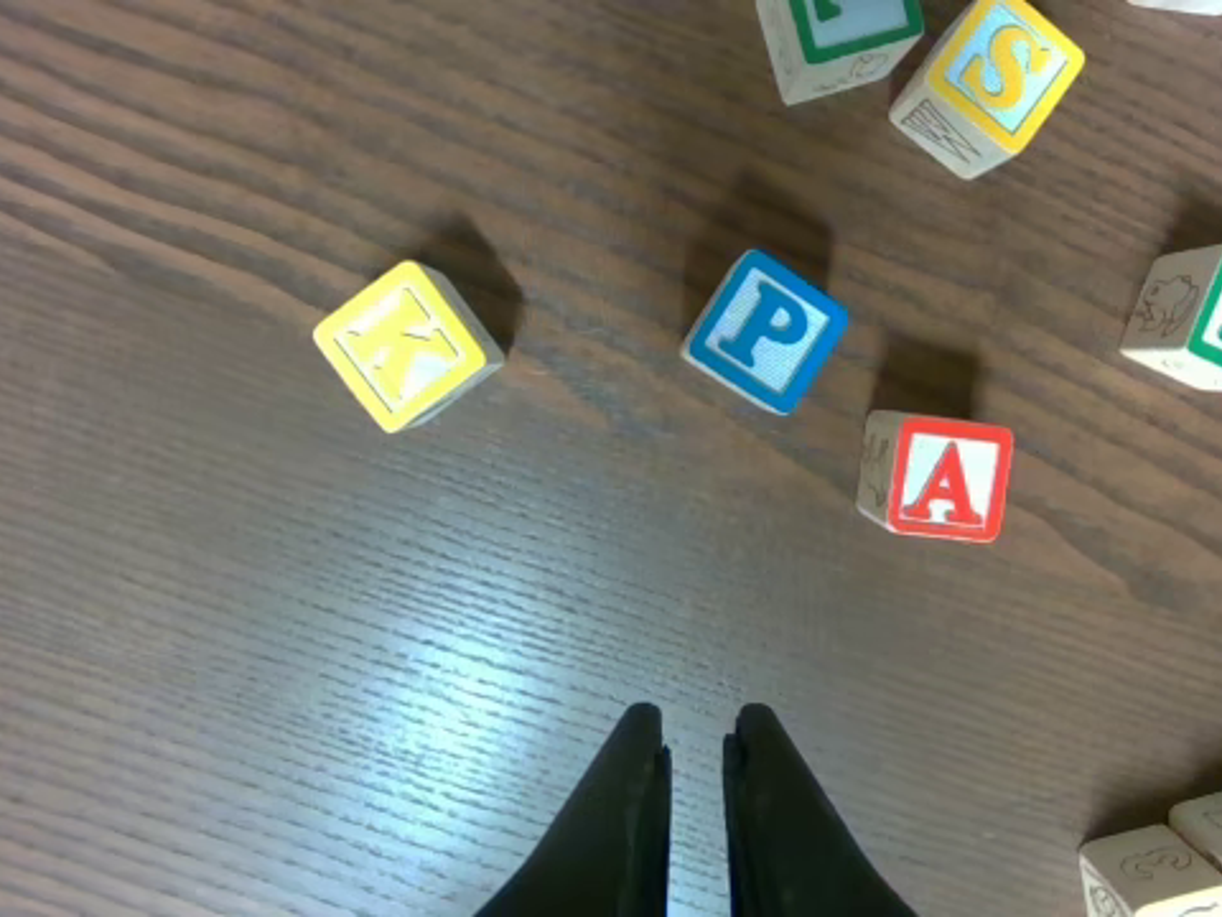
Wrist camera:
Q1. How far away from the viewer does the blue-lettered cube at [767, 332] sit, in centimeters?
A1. 19.8 centimeters from the camera.

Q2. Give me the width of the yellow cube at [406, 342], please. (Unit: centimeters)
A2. roughly 3.3 centimeters

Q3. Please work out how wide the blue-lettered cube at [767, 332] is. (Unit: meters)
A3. I'd estimate 0.031 meters.

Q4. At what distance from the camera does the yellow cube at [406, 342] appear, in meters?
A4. The yellow cube at [406, 342] sits about 0.193 meters away.

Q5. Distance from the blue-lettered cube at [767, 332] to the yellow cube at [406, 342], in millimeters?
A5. That's roughly 85 millimeters.

